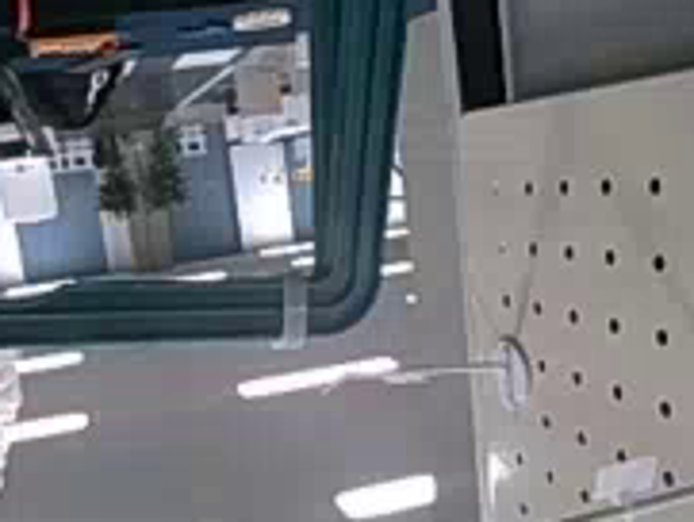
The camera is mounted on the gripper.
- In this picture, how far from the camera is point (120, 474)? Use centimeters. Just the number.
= 351.2
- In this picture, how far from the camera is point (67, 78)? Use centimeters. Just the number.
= 217.0
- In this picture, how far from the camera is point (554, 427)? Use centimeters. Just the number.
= 41.5
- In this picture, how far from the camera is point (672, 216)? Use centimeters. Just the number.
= 31.9
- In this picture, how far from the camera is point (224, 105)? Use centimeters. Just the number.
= 663.6
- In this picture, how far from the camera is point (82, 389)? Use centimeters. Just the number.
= 408.7
